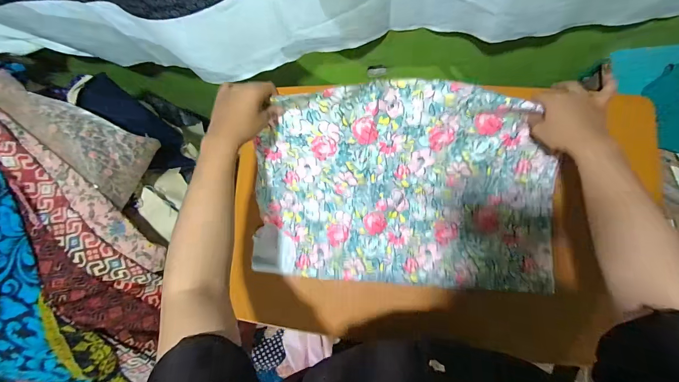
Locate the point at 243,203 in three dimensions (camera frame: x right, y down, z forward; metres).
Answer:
(-0.190, 0.024, 0.630)

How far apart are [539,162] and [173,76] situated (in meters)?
1.057

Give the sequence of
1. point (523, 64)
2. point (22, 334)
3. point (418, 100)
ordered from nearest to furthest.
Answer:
point (418, 100) < point (22, 334) < point (523, 64)

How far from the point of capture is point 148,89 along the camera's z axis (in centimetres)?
101.1

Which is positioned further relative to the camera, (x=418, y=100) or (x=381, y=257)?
(x=381, y=257)

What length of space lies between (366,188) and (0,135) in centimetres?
67.9

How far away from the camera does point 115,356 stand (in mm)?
642

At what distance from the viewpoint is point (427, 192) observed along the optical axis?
22.46 inches

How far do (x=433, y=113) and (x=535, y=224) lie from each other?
0.266 m

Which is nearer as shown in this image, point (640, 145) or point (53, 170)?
point (640, 145)

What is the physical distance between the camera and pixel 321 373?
28.6 cm

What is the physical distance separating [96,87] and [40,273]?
0.419 metres

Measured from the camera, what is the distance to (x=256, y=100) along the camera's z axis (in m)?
0.436

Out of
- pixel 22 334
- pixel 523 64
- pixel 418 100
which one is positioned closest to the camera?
pixel 418 100

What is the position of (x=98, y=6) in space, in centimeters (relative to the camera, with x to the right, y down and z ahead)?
(-45.8, -35.1, 60.4)

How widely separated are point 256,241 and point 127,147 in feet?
1.150

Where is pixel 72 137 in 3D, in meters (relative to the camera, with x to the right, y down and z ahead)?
(-0.516, -0.104, 0.615)

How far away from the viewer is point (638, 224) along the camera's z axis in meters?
0.326

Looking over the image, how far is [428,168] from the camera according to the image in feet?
1.827

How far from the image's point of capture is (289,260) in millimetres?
599

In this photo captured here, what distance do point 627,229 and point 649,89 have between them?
1.750 feet

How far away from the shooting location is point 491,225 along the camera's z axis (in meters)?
0.564
